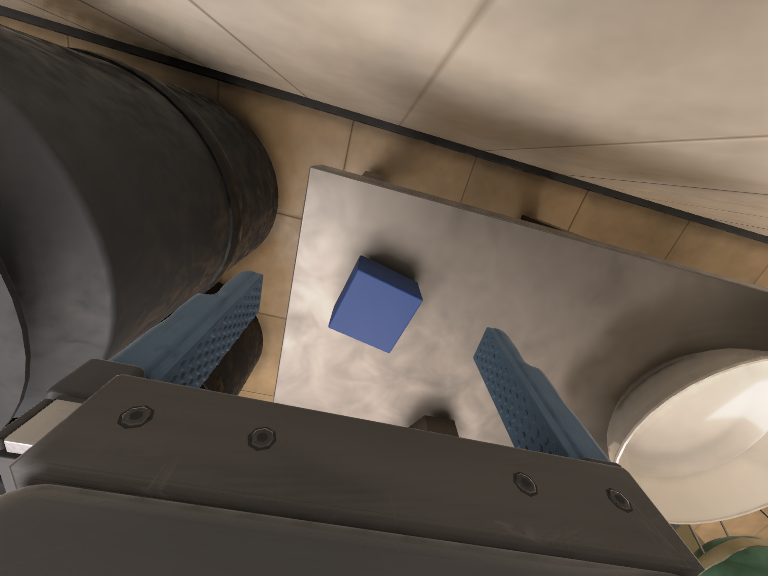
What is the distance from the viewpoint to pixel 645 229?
113.3cm

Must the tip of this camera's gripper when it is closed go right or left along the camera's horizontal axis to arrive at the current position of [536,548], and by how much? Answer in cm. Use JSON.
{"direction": "right", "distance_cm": 2.9}

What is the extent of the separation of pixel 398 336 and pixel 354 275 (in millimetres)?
78

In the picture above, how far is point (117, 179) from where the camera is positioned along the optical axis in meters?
0.413

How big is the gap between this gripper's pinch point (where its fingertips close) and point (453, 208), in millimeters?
192

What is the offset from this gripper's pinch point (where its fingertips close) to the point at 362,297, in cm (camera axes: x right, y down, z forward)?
(-1.6, -0.6, 13.8)

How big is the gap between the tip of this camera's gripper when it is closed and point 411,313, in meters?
0.149

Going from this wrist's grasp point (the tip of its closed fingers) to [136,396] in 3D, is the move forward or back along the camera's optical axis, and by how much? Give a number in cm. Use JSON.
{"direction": "back", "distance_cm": 9.8}

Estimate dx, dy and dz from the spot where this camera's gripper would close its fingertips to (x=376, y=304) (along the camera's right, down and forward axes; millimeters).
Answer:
(-3, 1, 141)

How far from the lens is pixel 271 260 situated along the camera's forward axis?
1.153 metres

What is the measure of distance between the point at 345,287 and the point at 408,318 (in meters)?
0.071

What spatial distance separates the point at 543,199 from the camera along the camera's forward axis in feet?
3.554

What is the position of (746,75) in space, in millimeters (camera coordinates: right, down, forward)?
(221, -130, 187)

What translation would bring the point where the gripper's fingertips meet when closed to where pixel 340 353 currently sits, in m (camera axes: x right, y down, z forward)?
(-0.048, 0.064, 0.217)

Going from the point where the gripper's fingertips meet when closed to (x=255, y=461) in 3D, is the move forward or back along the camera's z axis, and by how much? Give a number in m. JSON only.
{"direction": "back", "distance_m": 0.102}

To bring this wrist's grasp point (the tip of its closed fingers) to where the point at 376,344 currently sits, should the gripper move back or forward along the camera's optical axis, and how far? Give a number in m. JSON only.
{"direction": "forward", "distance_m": 0.159}

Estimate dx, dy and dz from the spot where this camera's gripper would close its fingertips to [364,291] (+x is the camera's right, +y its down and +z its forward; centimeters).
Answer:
(-1.4, -1.2, 13.6)

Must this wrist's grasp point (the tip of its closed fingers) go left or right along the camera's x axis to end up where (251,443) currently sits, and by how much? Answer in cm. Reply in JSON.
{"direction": "left", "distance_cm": 1.8}

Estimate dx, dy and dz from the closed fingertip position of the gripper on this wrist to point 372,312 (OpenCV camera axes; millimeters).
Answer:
(-7, 9, 145)

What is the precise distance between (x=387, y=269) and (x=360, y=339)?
0.077 m
